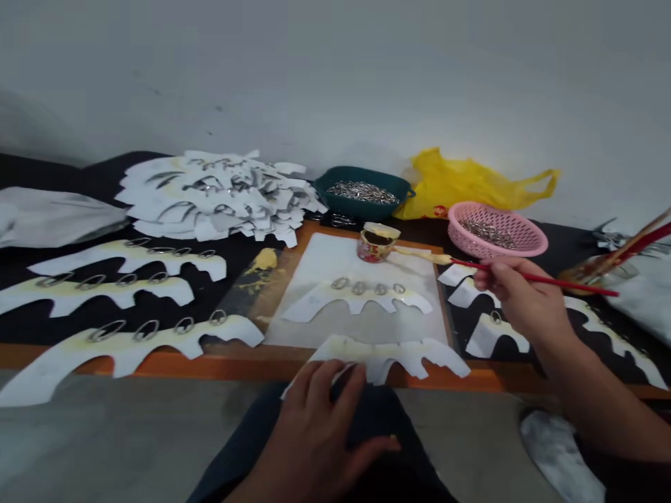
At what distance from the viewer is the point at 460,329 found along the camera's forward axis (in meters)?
0.32

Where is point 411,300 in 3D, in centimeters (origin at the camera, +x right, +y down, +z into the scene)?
(13.2, 11.2, 35.8)

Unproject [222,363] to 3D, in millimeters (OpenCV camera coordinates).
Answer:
(-127, 173, 287)

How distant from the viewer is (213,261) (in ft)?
1.31

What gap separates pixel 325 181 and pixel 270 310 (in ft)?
1.29

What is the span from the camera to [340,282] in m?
0.38

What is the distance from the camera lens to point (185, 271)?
1.287 ft

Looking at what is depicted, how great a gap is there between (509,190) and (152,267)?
27.80 inches

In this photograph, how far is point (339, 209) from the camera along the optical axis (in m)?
0.52

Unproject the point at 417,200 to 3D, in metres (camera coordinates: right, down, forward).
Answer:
(0.203, -0.168, 0.510)

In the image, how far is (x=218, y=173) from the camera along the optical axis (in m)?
0.42

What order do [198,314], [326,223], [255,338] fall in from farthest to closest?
[326,223] > [198,314] > [255,338]

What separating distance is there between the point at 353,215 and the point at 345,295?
25.8 centimetres

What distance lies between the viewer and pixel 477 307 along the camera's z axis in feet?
1.16

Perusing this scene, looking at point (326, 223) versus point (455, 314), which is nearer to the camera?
point (455, 314)

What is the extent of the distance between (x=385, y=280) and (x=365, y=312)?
0.09 metres

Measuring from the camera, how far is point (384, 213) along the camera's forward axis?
50.1cm

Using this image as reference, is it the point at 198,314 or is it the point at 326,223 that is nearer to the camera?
the point at 198,314

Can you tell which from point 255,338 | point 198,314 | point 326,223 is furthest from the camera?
point 326,223

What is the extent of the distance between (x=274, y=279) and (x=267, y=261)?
0.157ft

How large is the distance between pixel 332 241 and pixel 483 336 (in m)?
0.35

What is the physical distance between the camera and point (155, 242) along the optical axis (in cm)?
44.5
